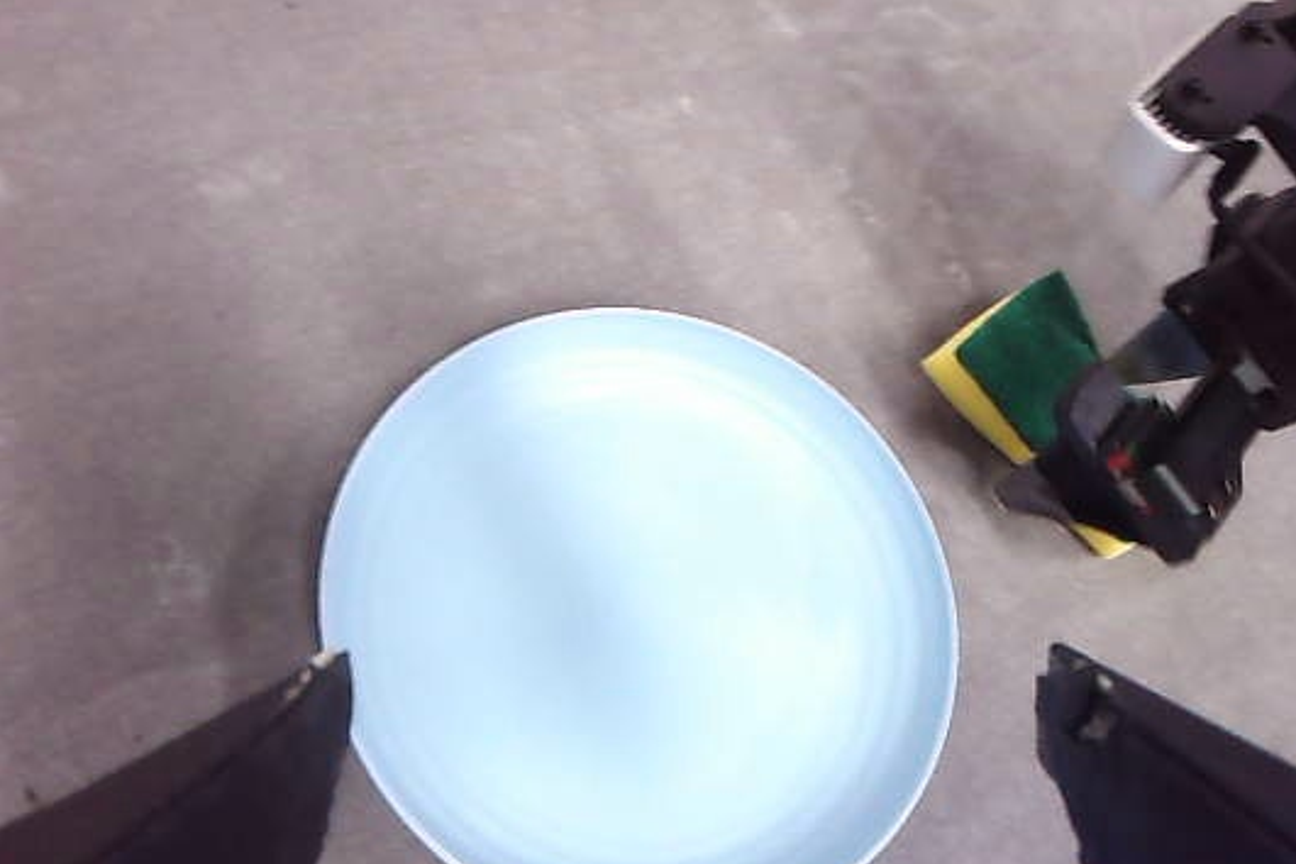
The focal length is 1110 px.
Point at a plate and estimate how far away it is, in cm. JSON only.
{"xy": [640, 626], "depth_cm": 36.0}
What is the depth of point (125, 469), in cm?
33.9
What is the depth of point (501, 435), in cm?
37.2
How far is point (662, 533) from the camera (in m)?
0.376
